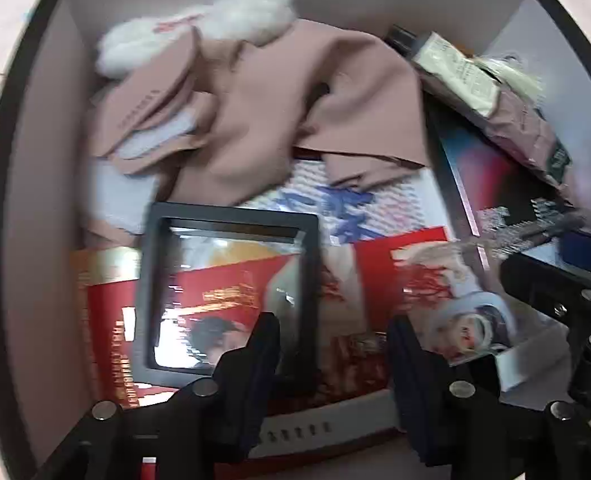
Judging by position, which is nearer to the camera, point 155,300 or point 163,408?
point 163,408

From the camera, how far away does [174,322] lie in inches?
5.27

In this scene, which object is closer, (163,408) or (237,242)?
(163,408)

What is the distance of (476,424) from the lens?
60 mm

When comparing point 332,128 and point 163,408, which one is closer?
point 163,408

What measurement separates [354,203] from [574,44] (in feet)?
0.634

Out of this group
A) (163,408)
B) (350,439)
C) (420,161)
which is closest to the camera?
(163,408)

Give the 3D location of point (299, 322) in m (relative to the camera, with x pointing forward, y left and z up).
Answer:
(0.136, -0.001, -0.033)

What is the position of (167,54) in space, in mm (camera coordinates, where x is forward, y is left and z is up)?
(144, 65, 90)

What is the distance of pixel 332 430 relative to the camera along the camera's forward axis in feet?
0.414

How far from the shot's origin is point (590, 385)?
0.064m

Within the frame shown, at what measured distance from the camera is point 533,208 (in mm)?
165

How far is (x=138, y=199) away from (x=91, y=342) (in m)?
0.067

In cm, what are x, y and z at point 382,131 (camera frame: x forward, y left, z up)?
(14.9, -3.9, 5.0)

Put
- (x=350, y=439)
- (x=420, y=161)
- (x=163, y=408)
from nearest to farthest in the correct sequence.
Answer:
(x=163, y=408), (x=350, y=439), (x=420, y=161)

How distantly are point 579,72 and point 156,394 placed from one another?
0.301m

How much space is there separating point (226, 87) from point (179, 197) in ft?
0.166

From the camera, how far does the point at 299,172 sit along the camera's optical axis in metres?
0.156

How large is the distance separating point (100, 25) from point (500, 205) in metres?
0.240

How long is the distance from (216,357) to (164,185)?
0.245 ft

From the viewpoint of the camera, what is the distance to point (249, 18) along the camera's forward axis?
0.141 meters

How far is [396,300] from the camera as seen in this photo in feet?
0.480

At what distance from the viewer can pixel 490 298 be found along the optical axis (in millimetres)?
140
